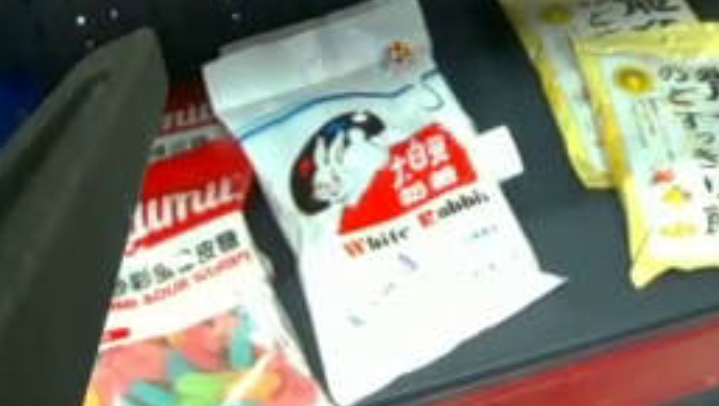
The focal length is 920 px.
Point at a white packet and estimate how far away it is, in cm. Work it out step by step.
Location: (334, 102)
Edge pixels: (290, 33), (451, 348)
Span in the image = √((451 - 290)² + (348 - 33)²) = 354 px
Actual span ≈ 21.5 cm
Distance from the camera = focal length · actual span / span in the image = 920 · 21.5 / 354 = 55.9 cm
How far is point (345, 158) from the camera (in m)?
0.529
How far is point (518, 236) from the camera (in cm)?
52.8
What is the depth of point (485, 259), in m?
0.510
